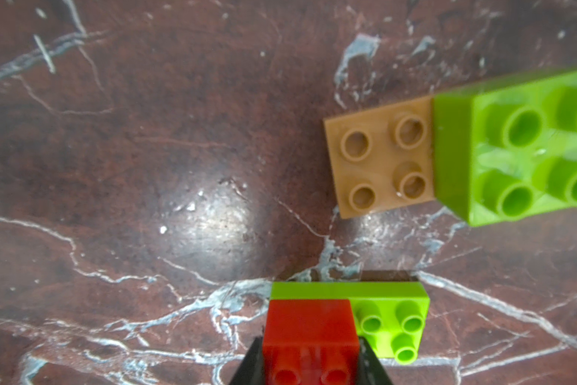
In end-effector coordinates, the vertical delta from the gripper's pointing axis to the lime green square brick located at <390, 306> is 1.0 cm up.
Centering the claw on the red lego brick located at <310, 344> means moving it 0.0 cm right and 1.4 cm up.
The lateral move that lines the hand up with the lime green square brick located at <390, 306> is 3.2 cm right.
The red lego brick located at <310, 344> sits 8.1 cm from the camera.
